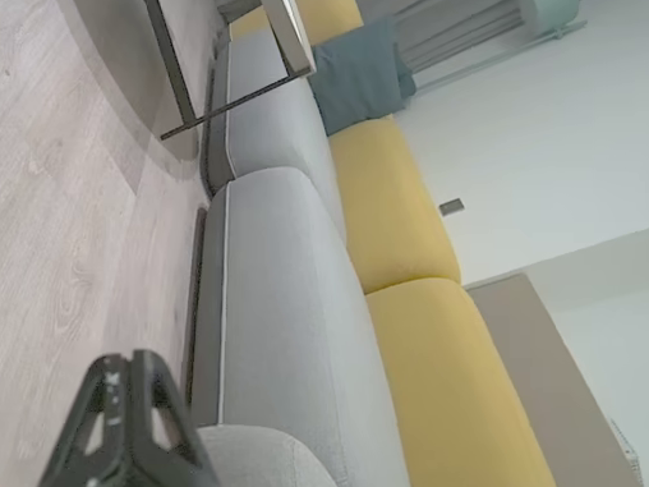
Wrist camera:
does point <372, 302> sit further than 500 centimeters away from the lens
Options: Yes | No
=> No
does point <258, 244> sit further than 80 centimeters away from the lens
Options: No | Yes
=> Yes
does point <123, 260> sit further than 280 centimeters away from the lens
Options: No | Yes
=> No
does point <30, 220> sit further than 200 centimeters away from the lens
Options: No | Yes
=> No
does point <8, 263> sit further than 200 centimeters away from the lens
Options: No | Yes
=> No
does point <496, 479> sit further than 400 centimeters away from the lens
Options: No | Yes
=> No
